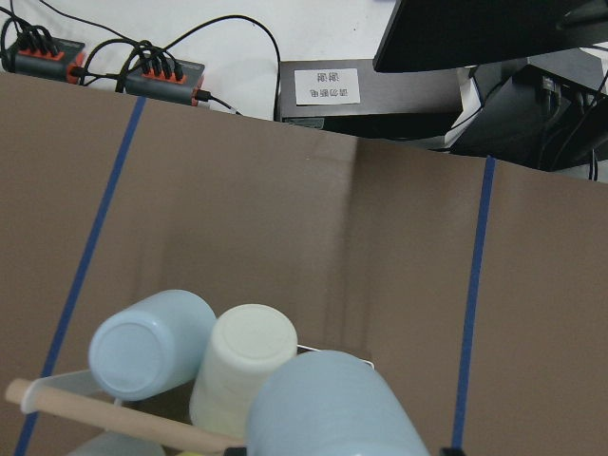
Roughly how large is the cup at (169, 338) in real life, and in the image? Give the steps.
Physical size ≈ 9.8 cm
Opposite edges: (94, 376), (215, 315)
Apparent size = √((215 - 94)² + (376 - 315)²) = 136 px
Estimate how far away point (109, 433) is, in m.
0.318
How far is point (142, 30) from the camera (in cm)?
64.2
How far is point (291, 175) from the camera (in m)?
0.482
